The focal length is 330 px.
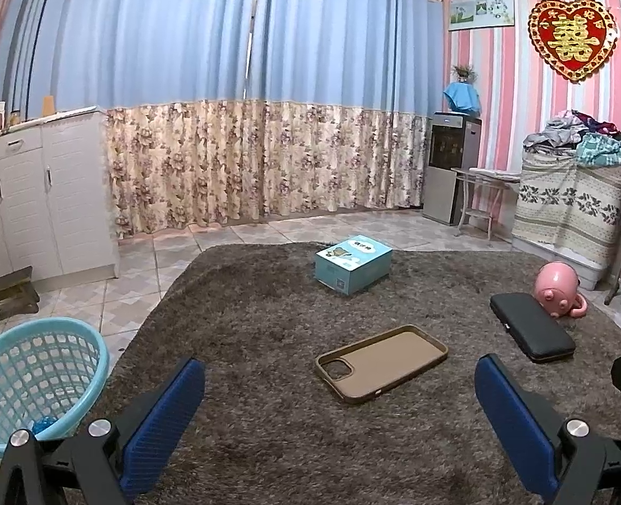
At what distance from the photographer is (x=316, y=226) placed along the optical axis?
253.3cm

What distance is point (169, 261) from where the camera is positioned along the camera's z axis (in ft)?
6.04

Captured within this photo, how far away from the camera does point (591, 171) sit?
4.701 feet

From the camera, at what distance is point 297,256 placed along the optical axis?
589 millimetres

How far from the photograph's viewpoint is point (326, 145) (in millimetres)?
2619

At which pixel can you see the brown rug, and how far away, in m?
[283, 488], 0.201 m

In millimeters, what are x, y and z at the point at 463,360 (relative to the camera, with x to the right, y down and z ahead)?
(174, 123, 338)

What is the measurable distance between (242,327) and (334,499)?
241mm

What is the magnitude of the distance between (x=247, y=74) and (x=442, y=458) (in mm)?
2464

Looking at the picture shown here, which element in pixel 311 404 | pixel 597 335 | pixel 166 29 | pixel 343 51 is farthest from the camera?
pixel 343 51

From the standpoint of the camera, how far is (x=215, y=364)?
1.083 ft

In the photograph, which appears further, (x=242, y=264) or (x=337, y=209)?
(x=337, y=209)

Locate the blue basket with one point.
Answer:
[24, 380]

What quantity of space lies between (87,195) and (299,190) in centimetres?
165.6

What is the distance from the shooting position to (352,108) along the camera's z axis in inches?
101.60

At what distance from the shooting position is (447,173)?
2726 mm

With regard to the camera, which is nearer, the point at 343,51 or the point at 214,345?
the point at 214,345

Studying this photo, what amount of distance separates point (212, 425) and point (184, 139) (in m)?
2.22

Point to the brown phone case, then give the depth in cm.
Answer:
(379, 361), 34.6 cm

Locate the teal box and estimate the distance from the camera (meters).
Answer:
(353, 265), 0.475 meters

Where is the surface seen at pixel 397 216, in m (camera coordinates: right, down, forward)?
(0.789, -0.331, 2.931)
